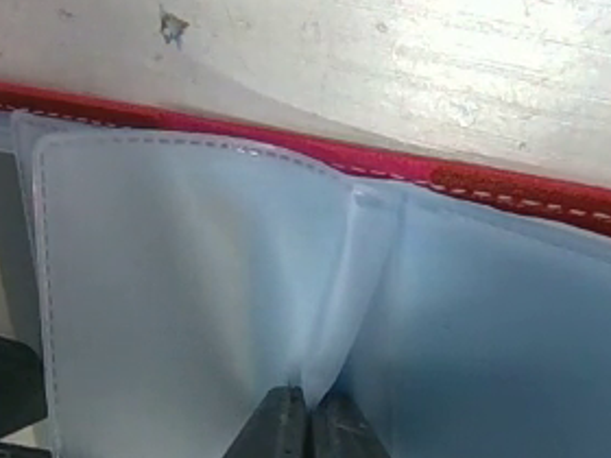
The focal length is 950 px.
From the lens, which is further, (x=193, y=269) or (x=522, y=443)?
(x=193, y=269)

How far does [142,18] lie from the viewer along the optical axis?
14.0 centimetres

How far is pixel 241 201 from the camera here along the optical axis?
136mm

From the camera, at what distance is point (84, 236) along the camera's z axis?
0.149m

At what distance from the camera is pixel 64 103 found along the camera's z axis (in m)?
0.153

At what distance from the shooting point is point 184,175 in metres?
0.139

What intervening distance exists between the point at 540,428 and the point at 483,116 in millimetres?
40

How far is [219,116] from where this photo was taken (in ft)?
0.458

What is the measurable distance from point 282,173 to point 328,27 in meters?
0.021

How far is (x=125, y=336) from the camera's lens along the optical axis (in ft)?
0.503

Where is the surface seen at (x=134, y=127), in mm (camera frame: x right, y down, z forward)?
(-26, -15, 148)

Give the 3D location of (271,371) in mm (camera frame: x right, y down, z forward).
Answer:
(-5, 22, 143)

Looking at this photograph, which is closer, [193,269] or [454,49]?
[454,49]

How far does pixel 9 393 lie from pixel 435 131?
0.089 metres

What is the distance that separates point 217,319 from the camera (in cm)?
14.4

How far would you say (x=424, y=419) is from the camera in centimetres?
13.1

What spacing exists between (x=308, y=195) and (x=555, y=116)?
36mm

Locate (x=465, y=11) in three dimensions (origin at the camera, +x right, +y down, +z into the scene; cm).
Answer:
(1.9, -2.6, 11.4)

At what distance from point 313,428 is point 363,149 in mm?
38
